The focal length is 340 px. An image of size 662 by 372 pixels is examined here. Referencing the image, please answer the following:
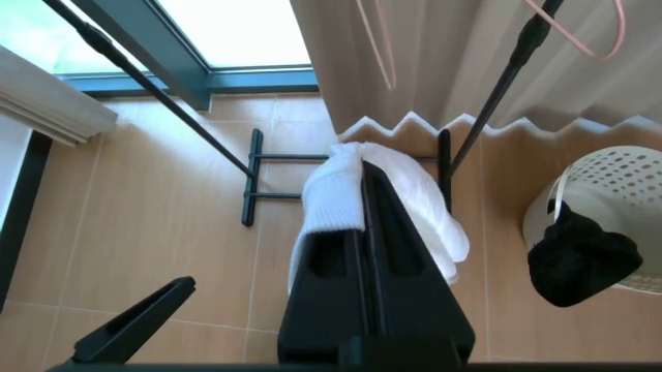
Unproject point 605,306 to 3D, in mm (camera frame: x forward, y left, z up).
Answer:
(1137, -942, -410)

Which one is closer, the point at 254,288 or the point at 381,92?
the point at 381,92

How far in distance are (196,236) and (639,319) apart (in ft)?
5.380

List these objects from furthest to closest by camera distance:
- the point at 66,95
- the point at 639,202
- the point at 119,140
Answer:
1. the point at 119,140
2. the point at 66,95
3. the point at 639,202

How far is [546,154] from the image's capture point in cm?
127.3

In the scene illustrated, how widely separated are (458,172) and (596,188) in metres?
0.445

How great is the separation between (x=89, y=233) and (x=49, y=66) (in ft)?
2.599

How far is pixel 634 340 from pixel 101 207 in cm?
212.6

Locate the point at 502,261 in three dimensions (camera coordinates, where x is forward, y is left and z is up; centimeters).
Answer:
(122.6, -63.3, -27.7)

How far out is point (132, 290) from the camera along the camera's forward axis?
1392 mm

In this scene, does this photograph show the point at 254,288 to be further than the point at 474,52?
Yes

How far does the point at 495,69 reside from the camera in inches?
38.22

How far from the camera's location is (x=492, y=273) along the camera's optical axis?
1.223 metres

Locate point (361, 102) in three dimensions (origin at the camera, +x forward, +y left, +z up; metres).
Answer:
(1.235, -0.119, 0.306)

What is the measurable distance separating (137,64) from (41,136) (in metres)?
0.662

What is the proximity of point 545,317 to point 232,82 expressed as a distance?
150.5 centimetres

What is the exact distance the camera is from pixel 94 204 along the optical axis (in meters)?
1.533

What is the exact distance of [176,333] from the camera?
1.319 m

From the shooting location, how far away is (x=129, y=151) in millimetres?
1573

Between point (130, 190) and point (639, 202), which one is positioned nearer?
point (639, 202)

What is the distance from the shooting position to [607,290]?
3.762 feet

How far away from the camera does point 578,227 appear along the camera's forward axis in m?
0.866

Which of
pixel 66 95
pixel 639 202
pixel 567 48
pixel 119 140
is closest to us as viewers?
pixel 567 48
